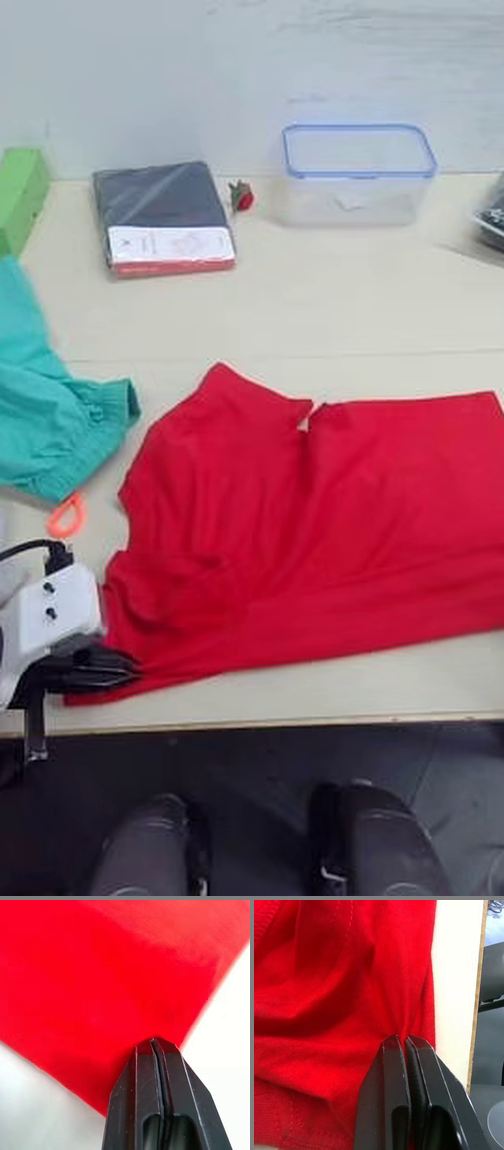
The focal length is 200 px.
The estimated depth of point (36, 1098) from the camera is 9.5 centimeters.
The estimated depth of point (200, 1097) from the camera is 5.9 centimeters.
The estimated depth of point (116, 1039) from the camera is 9.3 centimeters.
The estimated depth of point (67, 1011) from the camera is 9.5 centimeters.
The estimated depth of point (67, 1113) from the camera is 9.3 centimeters.
